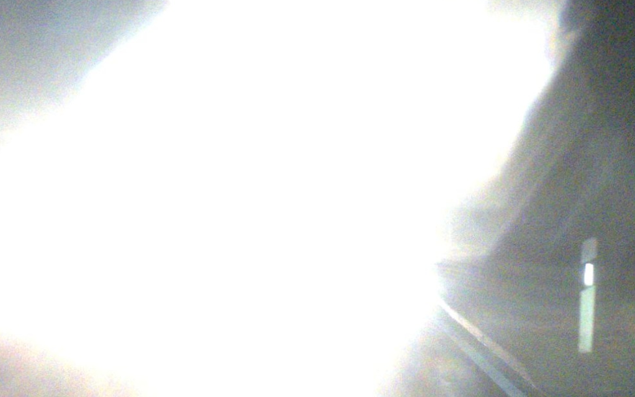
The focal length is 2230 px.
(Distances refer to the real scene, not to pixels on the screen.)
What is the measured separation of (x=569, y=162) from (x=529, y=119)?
4.31 feet

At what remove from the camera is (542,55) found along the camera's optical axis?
49.5 meters

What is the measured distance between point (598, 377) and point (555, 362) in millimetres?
1467

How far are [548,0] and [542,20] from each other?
0.46 meters

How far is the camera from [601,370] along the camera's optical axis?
60.5 ft

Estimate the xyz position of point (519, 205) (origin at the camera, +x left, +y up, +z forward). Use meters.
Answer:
(-4.50, -0.17, 49.65)

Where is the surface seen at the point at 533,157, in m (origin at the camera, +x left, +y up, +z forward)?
(-4.82, 0.91, 49.66)

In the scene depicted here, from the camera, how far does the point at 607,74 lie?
132ft

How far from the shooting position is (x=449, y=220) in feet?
163

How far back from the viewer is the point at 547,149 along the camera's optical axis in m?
49.6

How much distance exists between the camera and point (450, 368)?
49.9 m

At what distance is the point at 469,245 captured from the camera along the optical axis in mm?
49651

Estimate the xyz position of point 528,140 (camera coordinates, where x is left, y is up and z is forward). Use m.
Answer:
(-4.70, 1.28, 49.64)

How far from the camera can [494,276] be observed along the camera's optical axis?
40394 millimetres

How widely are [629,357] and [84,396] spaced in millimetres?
5075

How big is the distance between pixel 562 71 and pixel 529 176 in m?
2.44

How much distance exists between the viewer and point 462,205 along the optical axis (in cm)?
4979

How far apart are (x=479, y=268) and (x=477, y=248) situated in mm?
8203
